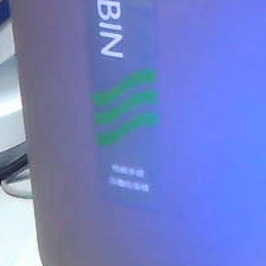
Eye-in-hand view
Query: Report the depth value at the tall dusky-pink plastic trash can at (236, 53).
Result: In this image, the depth of the tall dusky-pink plastic trash can at (236, 53) is roughly 175 millimeters.
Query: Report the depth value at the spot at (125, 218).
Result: In this image, the depth of the spot at (125, 218) is roughly 220 millimeters.
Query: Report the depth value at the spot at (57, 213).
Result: In this image, the depth of the spot at (57, 213) is roughly 243 millimeters.
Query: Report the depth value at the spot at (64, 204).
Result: In this image, the depth of the spot at (64, 204) is roughly 236 millimeters.
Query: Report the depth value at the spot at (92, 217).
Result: In this image, the depth of the spot at (92, 217) is roughly 228 millimeters.
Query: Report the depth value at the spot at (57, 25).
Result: In this image, the depth of the spot at (57, 25) is roughly 193 millimeters.
